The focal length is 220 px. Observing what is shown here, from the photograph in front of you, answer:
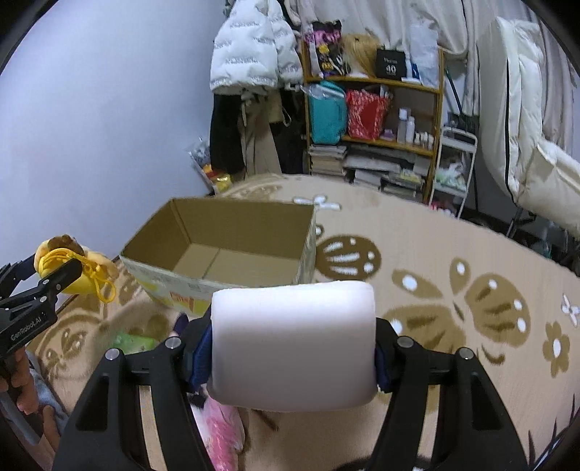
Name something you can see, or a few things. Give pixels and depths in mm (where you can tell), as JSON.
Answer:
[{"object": "box", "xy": [224, 253], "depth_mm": 390}, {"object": "cluttered shelf", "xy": [373, 119], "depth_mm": 931}, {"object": "patterned rug", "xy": [454, 290], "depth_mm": 287}, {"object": "white foam block", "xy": [293, 344], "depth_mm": 79}, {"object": "pouch", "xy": [80, 285]}]

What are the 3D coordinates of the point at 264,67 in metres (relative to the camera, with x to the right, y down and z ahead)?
(-0.104, -0.722, 0.729)

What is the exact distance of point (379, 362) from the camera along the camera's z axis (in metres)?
0.072

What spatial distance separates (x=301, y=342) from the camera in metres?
0.079

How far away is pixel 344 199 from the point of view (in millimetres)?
520

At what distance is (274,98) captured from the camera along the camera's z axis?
1043 millimetres

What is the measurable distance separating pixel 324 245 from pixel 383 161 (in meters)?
0.925

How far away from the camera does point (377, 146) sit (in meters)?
1.045

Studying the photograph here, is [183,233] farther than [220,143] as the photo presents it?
No

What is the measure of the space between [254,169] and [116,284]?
1037 millimetres

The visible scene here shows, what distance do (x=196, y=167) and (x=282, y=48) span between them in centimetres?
86.2

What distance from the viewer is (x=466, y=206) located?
1082mm

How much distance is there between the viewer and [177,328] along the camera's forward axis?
0.216 m

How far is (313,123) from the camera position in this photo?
3.411ft

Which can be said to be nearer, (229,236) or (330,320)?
(330,320)

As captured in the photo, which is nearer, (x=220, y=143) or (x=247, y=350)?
(x=247, y=350)

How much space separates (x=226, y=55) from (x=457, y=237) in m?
1.042

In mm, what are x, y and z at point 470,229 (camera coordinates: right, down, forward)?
(444, -27, 415)
